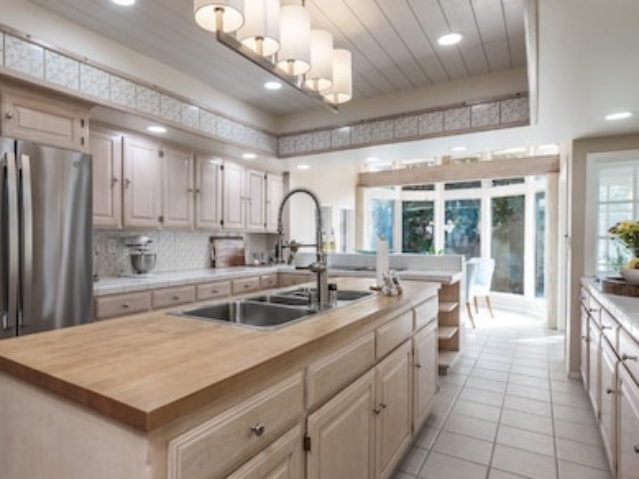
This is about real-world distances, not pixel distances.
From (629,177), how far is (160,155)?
409 centimetres

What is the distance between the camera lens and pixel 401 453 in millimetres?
2240

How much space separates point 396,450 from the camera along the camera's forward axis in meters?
2.17

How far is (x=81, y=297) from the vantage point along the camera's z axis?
2.46m

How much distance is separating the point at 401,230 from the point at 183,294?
247 inches

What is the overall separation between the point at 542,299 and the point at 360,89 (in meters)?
5.24

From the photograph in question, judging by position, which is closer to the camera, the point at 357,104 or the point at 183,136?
the point at 183,136

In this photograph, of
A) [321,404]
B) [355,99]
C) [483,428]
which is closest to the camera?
[321,404]

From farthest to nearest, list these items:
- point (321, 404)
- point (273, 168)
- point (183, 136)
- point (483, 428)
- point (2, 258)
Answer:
point (273, 168) > point (183, 136) > point (483, 428) > point (2, 258) > point (321, 404)

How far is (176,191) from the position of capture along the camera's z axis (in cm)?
381

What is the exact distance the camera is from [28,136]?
232 cm

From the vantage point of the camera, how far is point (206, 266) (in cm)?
466

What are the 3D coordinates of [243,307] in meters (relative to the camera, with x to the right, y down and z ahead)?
(-0.38, 0.34, 2.07)

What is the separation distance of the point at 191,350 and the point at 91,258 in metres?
1.71

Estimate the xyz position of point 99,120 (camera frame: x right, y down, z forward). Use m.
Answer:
(-1.66, -0.89, 3.07)

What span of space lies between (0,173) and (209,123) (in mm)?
1989

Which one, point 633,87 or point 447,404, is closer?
point 633,87

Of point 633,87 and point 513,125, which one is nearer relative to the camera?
point 633,87

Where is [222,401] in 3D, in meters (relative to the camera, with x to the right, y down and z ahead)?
(-0.24, 0.39, 0.99)

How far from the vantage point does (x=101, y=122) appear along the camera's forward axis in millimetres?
3091

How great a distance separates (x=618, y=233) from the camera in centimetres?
317

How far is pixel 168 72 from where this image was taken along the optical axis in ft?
11.3

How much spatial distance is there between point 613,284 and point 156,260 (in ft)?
11.6
